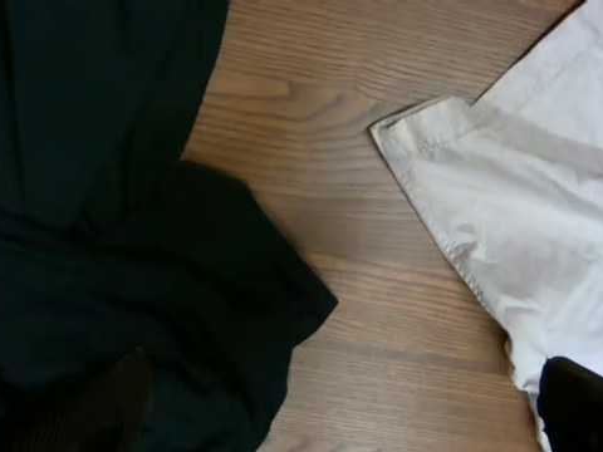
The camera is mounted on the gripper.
Query: Panning which way, left or right, would carry the black garment at pixel <118, 252> out of view before it ever reaches the centre?
Result: right
Query: Would taping a card over the right half of the image leave the fabric at pixel <574, 177> mostly uncovered?
Result: no
Query: To move the black garment at pixel <118, 252> toward the frame edge it is already nearest, should the wrist yaw right or left?
Result: right
